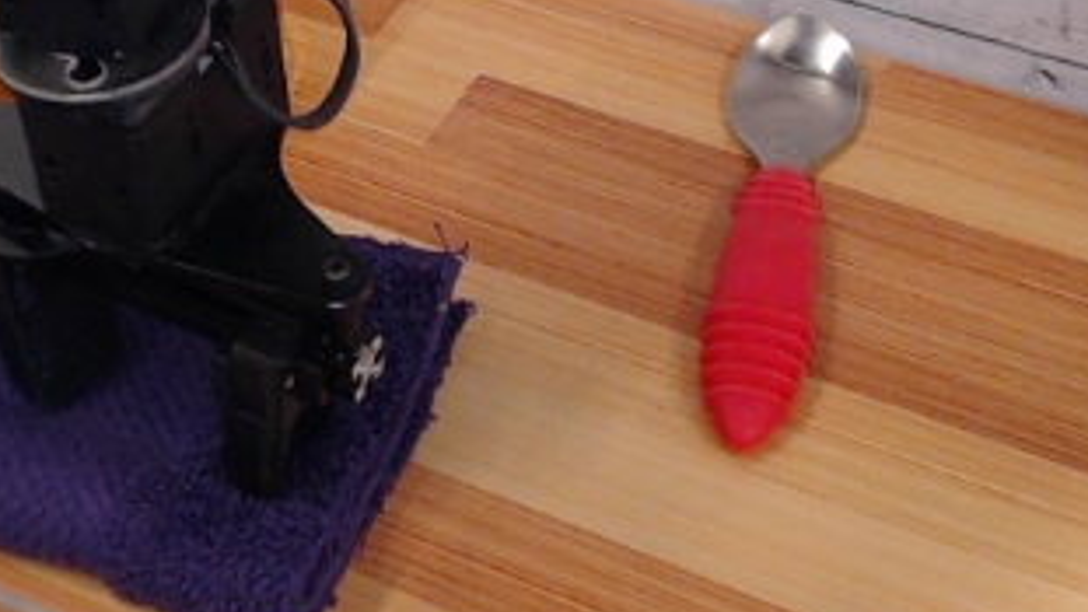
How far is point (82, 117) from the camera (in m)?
0.36
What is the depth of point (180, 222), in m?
0.39
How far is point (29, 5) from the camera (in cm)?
35.3
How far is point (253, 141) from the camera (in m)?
0.40
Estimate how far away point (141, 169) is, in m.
0.37
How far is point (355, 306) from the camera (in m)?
0.38
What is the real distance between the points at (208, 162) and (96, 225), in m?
0.02
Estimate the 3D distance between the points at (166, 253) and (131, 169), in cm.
2.2
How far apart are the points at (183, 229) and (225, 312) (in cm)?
2.2
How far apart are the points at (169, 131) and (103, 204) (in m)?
0.02
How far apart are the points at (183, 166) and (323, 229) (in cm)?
2.9
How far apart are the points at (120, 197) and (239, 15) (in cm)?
3.9
